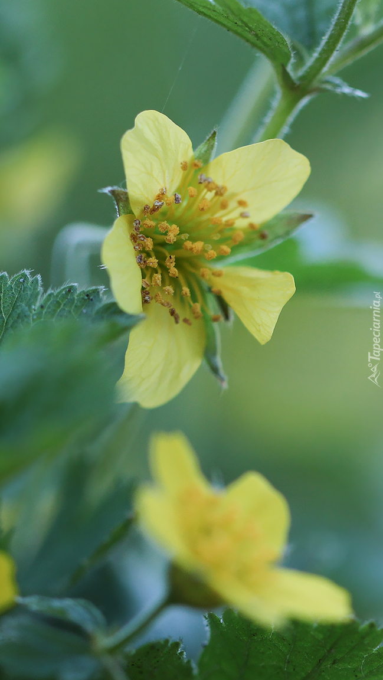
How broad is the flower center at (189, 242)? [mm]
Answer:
10 mm
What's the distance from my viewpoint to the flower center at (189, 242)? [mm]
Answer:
68 mm
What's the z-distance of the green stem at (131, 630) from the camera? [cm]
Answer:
5.6 cm
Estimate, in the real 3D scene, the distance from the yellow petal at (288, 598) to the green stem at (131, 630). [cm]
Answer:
1.0 cm
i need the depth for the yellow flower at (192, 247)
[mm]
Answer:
67 mm
